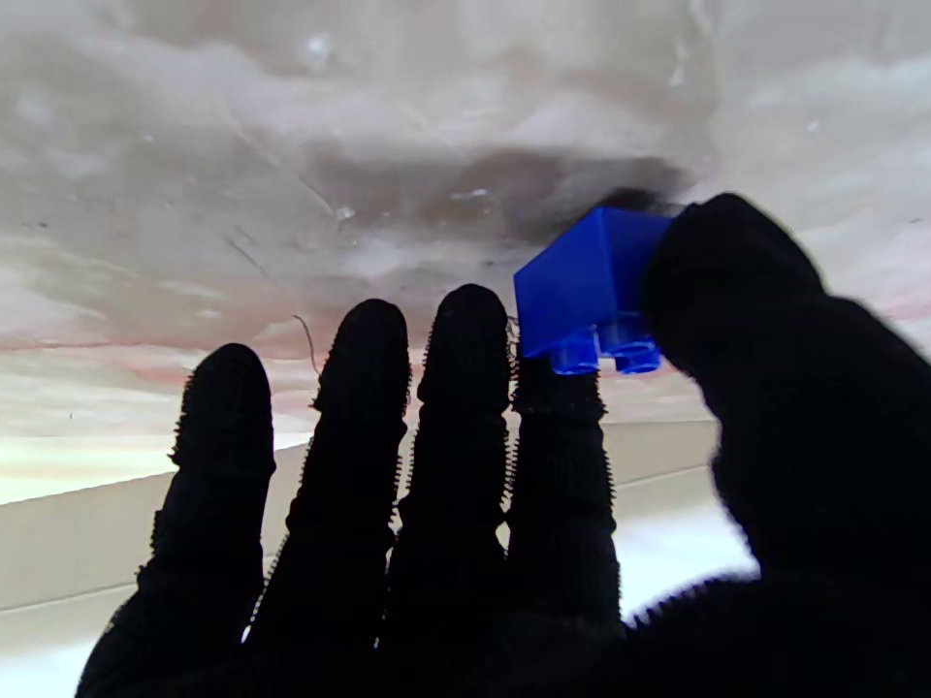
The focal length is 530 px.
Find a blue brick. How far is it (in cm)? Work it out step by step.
Location: (586, 297)
Endpoints: (582, 373), (597, 207)
Size in the image = sqrt((597 - 582)**2 + (373 - 207)**2) = 167 px
Actual size ~ 3.5 cm
Distance = focal length * actual size / size in the image = 530 * 3.5 / 167 = 11.1 cm
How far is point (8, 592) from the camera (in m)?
0.278
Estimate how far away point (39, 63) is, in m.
0.069
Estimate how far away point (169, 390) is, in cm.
23.5
